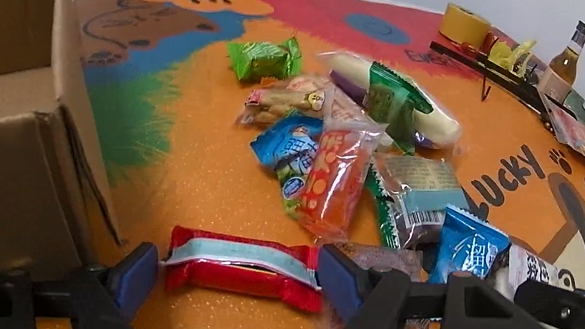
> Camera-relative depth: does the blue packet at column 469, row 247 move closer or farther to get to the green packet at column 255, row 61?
Farther.
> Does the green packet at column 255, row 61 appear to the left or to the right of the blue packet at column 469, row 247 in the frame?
Left.
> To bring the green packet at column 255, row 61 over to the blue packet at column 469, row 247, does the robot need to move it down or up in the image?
Down.
